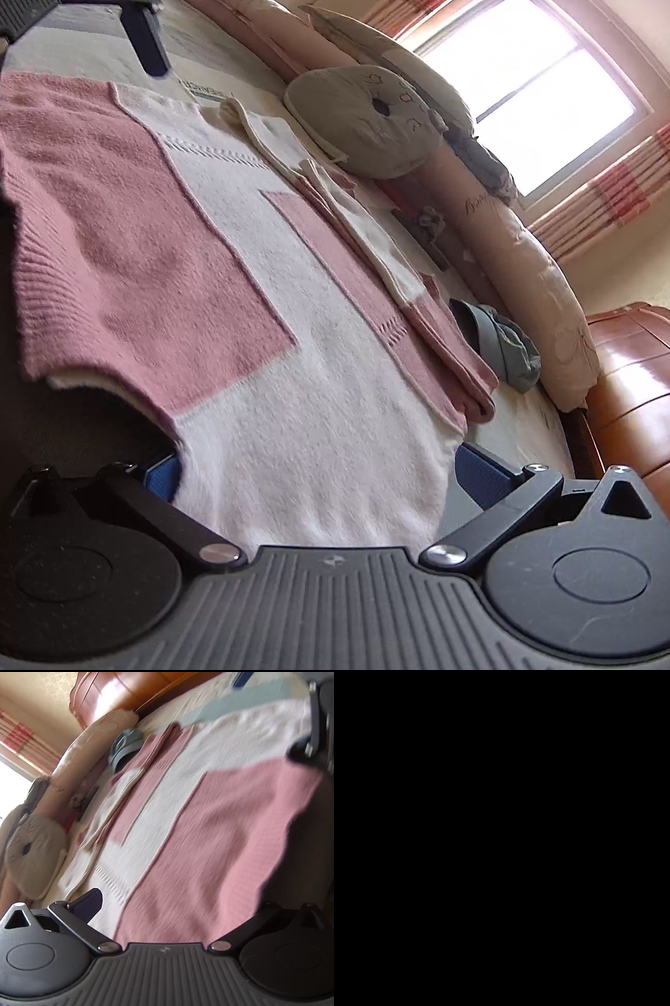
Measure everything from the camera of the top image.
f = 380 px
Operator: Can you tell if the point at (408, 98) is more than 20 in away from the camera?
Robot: Yes.
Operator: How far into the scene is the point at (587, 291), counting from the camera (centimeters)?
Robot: Around 214 cm.
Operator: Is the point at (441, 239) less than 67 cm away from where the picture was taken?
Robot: No.
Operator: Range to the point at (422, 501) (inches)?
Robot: Around 9 in.
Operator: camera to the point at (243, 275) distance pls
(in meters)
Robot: Around 0.23 m.
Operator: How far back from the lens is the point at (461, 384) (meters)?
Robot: Around 0.38 m.
